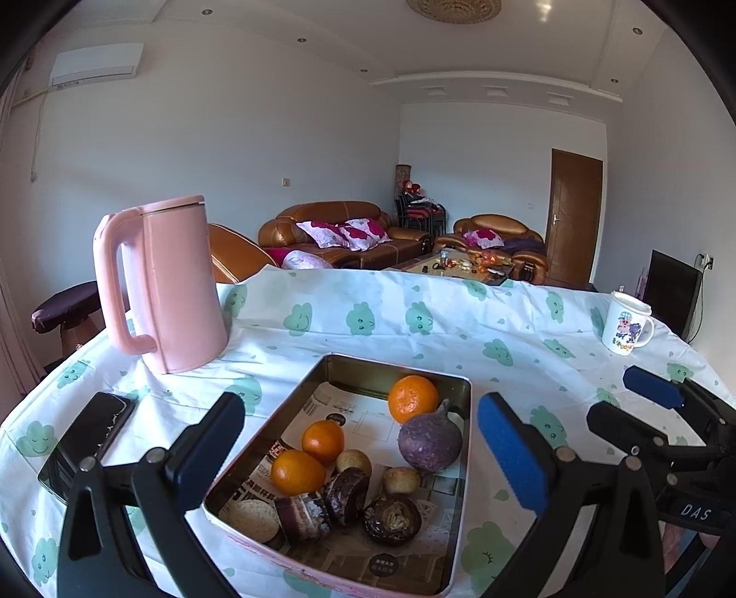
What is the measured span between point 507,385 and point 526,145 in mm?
4598

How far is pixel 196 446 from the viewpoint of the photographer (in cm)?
6.2

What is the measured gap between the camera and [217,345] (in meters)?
0.35

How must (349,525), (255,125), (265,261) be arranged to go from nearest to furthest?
(349,525) < (265,261) < (255,125)

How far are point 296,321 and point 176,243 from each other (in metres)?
0.22

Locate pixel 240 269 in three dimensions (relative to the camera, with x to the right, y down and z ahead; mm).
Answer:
(-514, -193, 1123)

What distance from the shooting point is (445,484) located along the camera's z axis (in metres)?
0.19

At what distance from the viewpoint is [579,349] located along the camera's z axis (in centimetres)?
37.2

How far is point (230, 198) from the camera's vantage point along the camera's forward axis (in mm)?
2239

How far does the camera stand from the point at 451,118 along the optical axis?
3.63m

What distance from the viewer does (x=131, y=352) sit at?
0.24 m

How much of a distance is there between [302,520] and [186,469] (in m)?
0.11

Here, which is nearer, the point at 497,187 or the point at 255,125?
the point at 255,125

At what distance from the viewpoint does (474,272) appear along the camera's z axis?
1974 mm

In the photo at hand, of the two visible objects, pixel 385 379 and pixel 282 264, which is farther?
pixel 282 264

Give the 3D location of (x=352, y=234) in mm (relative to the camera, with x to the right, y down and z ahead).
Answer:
(-81, -819, 2808)

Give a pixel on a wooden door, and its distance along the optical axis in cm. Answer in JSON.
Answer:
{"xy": [575, 216], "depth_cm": 315.0}

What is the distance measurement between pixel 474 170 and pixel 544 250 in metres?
1.70
